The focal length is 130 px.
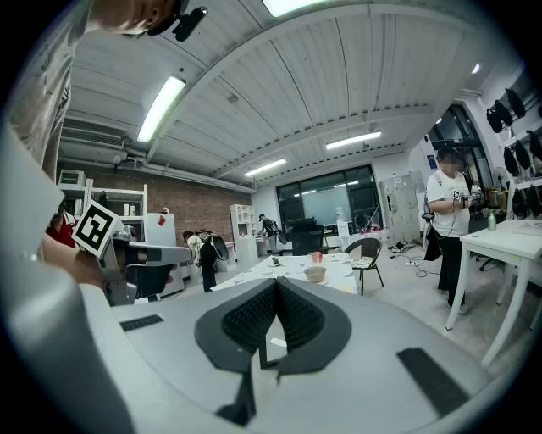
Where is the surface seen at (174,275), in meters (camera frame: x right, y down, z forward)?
(-1.874, 1.136, 1.896)

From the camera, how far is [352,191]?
12.743ft

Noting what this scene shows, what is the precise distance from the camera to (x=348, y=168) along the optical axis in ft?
12.871

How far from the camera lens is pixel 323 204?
4.338 metres

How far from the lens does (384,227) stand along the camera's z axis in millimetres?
3125

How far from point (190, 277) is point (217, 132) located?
329.1 centimetres

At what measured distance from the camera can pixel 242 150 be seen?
2.854 metres

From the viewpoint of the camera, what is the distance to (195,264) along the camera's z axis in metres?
2.435

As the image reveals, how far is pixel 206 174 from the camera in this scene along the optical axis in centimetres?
368.7

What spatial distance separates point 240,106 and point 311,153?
7.825 ft

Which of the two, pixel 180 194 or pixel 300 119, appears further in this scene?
pixel 180 194

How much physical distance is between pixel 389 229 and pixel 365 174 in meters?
1.978

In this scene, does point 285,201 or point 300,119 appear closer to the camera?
point 300,119

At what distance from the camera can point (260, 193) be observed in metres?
5.108

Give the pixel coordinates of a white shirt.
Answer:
(451,222)

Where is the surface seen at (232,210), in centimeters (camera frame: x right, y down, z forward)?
(-143.7, -14.9, 424.9)

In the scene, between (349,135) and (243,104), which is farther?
(349,135)

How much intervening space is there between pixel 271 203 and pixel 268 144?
2.413 m
